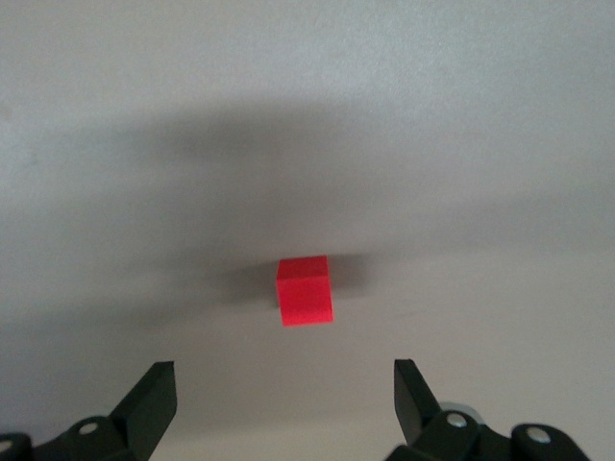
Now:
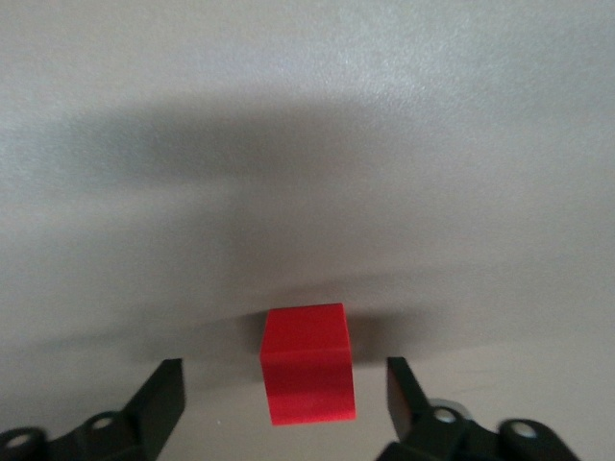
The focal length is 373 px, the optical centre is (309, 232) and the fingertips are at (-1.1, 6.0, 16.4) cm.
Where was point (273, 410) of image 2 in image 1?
[283, 317]
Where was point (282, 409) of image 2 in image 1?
[289, 316]
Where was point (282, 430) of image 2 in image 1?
[290, 329]
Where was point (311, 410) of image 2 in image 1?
[307, 317]
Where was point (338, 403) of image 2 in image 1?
[323, 312]
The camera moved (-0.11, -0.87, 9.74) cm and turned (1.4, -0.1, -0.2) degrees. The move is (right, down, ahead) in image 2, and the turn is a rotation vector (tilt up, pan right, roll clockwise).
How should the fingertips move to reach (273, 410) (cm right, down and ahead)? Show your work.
In image 1: (283, 317)
Lens distortion: small
Without the rotation = (283, 317) rotated by (-1.4, 0.1, 0.2) degrees = (283, 327)
Parallax in y = 327 - 410 = -83 px
Pixels from centre = 327 - 232 = 95 px
Depth = (focal length * move down - pixels from centre * move ahead) / parallax = (373 * (-0.87) - 95 * 9.74) / (-83) = (-324.51 - 925.3) / (-83) = -1249.81 / (-83) = 15.1 cm
Right of the camera = (x - centre x) * depth / focal length = (273 - 309) * 15.1 / 373 = -1.5 cm
Down from the camera = (y - centre y) * depth / focal length = (410 - 232) * 15.1 / 373 = 7.2 cm
Offset = (right, down, depth) - fingertips = (-1.5, 7.2, 15.1) - (-1.1, 6.0, 16.4) = (-0.4, 1.2, -1.3) cm
Between the fingers? maybe
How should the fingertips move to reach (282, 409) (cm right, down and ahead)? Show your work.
In image 1: (289, 316)
Lens distortion: small
Without the rotation = (289, 316) rotated by (-1.4, 0.1, 0.2) degrees = (289, 326)
Parallax in y = 326 - 409 = -83 px
Pixels from centre = 326 - 232 = 94 px
Depth = (focal length * move down - pixels from centre * move ahead) / parallax = (373 * (-0.87) - 94 * 9.74) / (-83) = (-324.51 - 915.56) / (-83) = -1240.07 / (-83) = 14.9 cm
Right of the camera = (x - centre x) * depth / focal length = (282 - 309) * 14.9 / 373 = -1.1 cm
Down from the camera = (y - centre y) * depth / focal length = (409 - 232) * 14.9 / 373 = 7.1 cm
Offset = (right, down, depth) - fingertips = (-1.1, 7.1, 14.9) - (-1.1, 6.0, 16.4) = (0.0, 1.1, -1.5) cm
Between the fingers? yes
